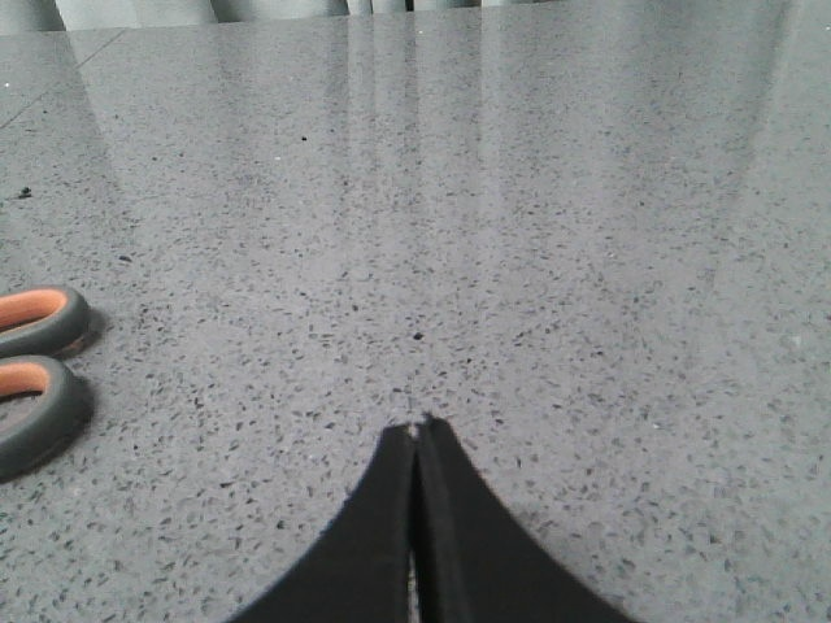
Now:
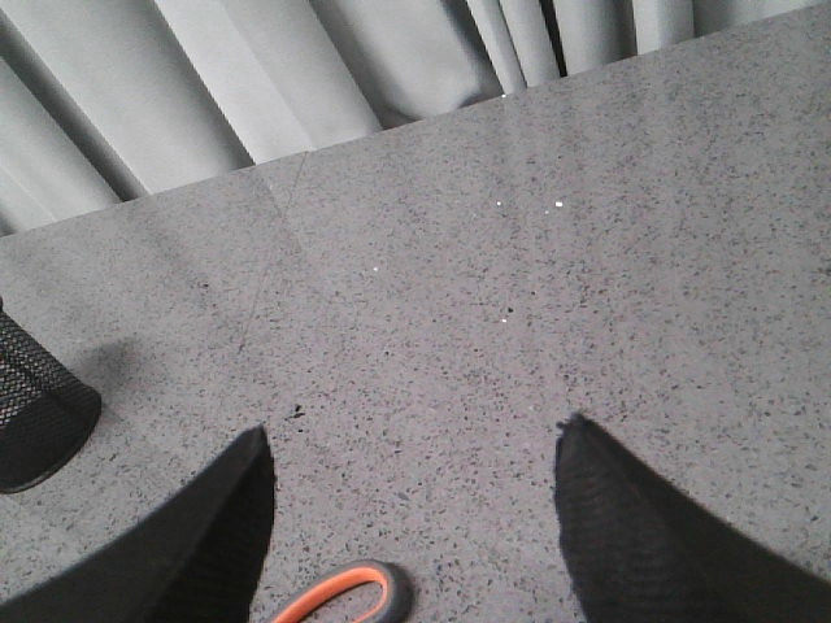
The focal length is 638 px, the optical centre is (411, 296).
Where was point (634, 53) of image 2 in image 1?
[476, 5]
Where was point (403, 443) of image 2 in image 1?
[144, 221]
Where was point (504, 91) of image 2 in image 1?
[350, 12]
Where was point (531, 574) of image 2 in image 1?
[254, 316]
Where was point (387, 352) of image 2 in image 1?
[155, 158]
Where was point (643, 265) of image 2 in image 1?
[446, 120]
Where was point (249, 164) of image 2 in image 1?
[60, 29]
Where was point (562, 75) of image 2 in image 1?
[408, 10]
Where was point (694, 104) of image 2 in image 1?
[519, 36]
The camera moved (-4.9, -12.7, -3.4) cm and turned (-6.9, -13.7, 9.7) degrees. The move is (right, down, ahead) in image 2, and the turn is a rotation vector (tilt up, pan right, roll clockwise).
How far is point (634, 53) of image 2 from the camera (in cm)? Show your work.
Same point in image 1: (476, 5)
Lens distortion: small
With the camera's turn undone = (476, 5) rotated by (6.9, 13.7, -9.7) degrees = (582, -132)
Disparity in y = -132 - 53 = -185 px
Pixels from centre = -132 - 296 = -428 px
Depth = (focal length * move down - pixels from centre * move ahead) / disparity = (638 * (-12.7) - (-428) * (-3.4)) / (-185) = (-8102.6 - 1455.2) / (-185) = -9557.8 / (-185) = 51.7 cm
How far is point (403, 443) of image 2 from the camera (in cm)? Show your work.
Same point in image 1: (144, 221)
Lens distortion: small
With the camera's turn undone = (144, 221) rotated by (6.9, 13.7, -9.7) degrees = (292, 181)
Disparity in y = 181 - 443 = -262 px
Pixels from centre = 181 - 296 = -115 px
Depth = (focal length * move down - pixels from centre * move ahead) / disparity = (638 * (-12.7) - (-115) * (-3.4)) / (-262) = (-8102.6 - 391) / (-262) = -8493.6 / (-262) = 32.4 cm
